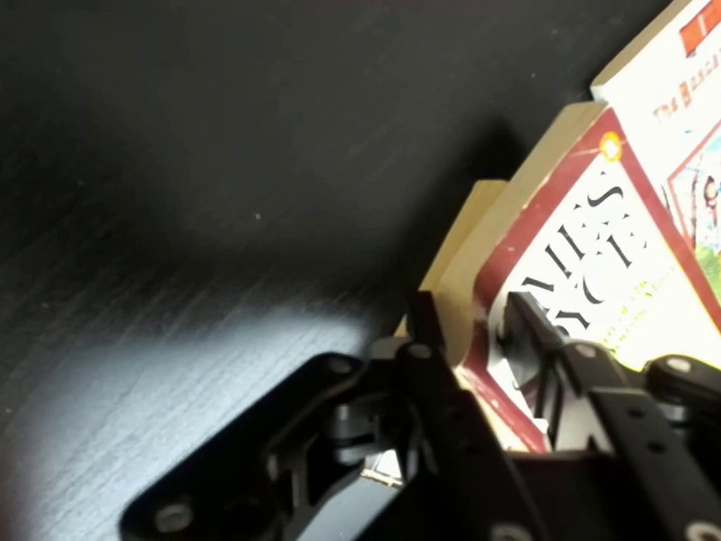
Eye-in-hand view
- Can you tell if the spot at 267,361 is more than 7 cm away from the camera?
- yes
- At which pixel can you see a red book, and how far away, in cm?
- 610,270, 18.1 cm
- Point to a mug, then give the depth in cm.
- There isn't a mug in this view.
